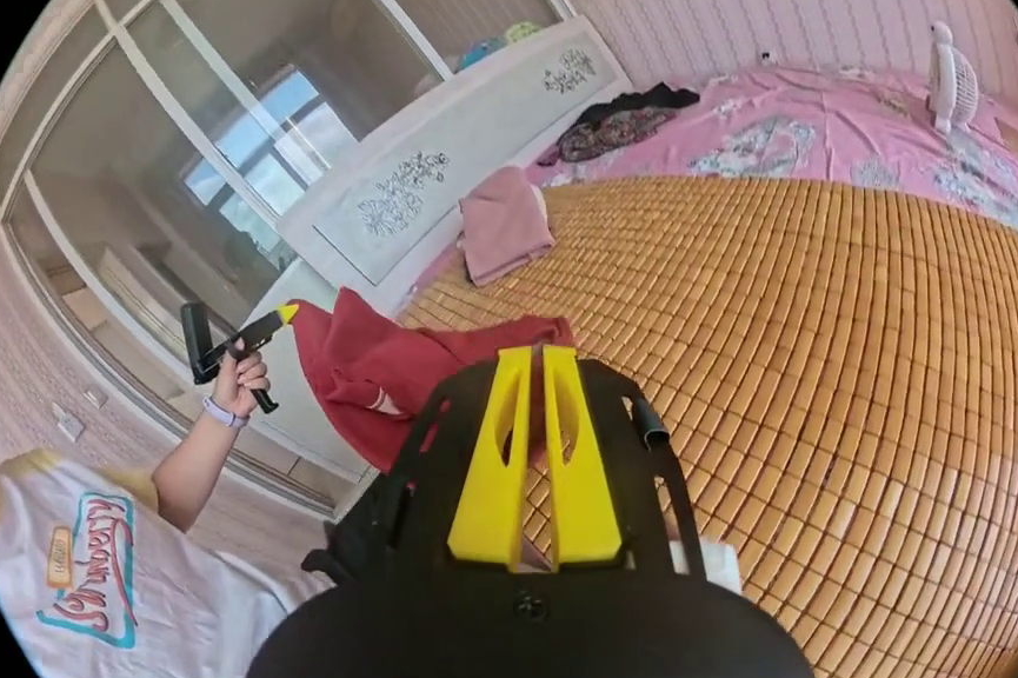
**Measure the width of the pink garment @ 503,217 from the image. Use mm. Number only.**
241

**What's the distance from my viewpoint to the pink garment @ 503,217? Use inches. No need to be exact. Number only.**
33

